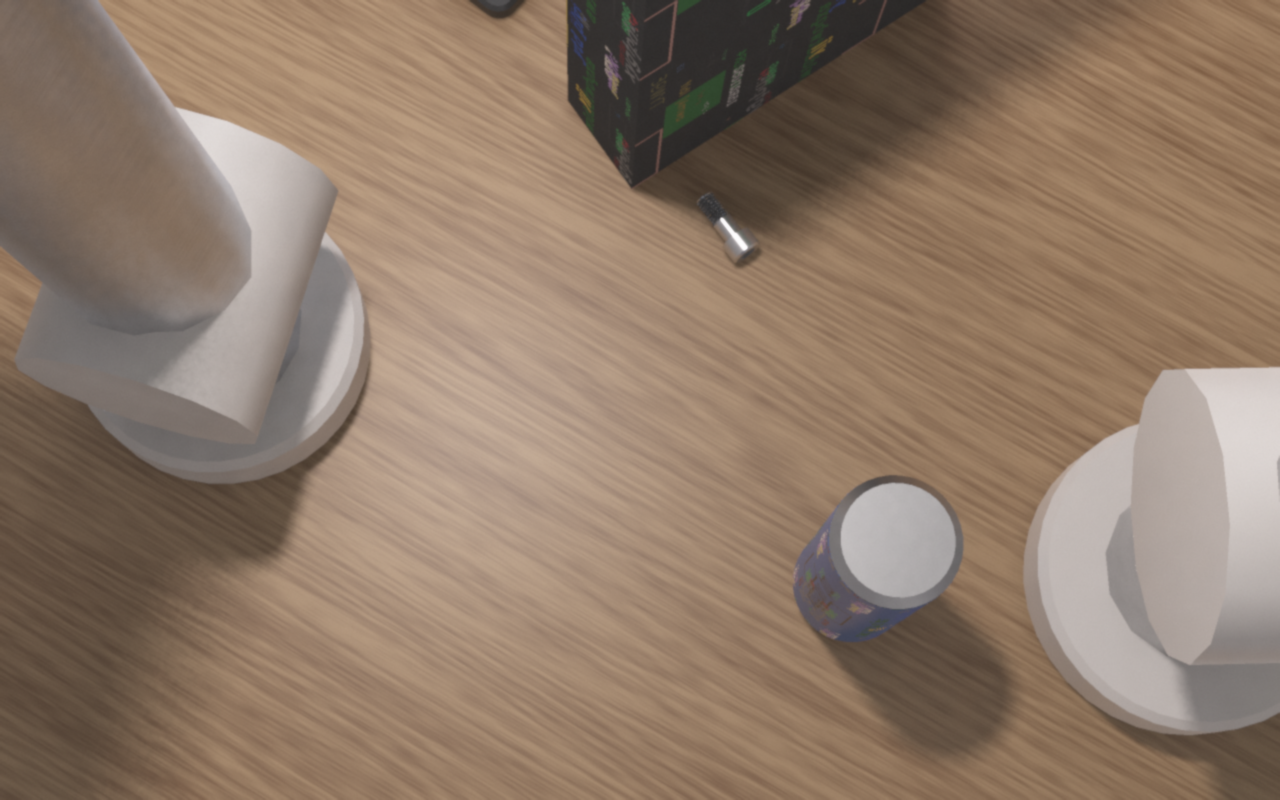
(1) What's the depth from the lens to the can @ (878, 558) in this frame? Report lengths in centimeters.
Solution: Around 70.5 centimeters.
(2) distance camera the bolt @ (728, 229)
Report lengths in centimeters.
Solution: Around 86.3 centimeters.
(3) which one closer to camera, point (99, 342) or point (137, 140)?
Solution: Point (137, 140).
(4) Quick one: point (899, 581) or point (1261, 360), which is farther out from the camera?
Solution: Point (1261, 360).
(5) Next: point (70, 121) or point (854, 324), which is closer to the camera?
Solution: Point (70, 121).
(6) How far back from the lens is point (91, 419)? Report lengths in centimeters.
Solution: Around 84.5 centimeters.
